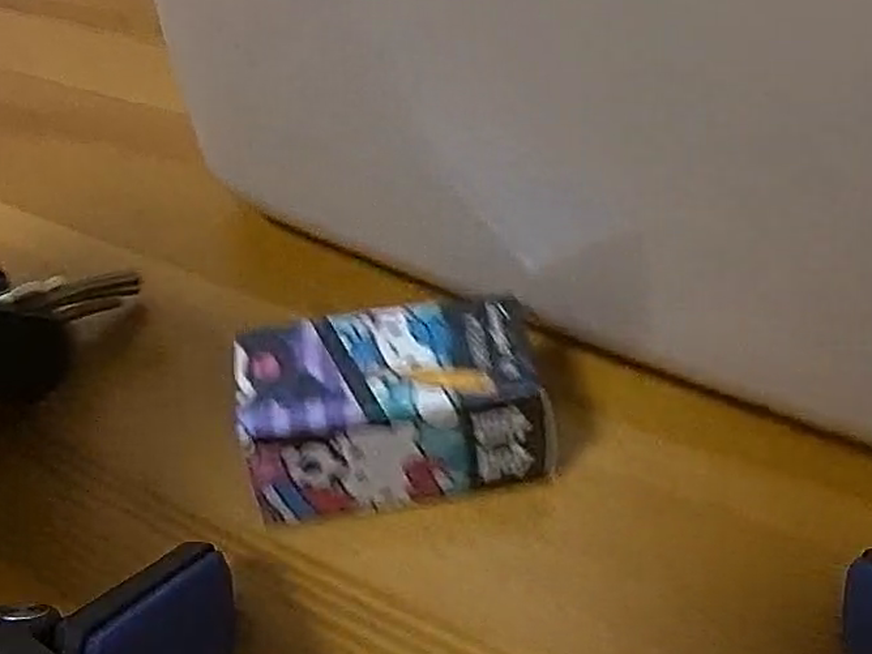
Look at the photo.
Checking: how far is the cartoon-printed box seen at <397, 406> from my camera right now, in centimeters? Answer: 15.2 cm
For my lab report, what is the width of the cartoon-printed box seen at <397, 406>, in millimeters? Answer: 34 mm
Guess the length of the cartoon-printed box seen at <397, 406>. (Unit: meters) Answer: 0.049 m
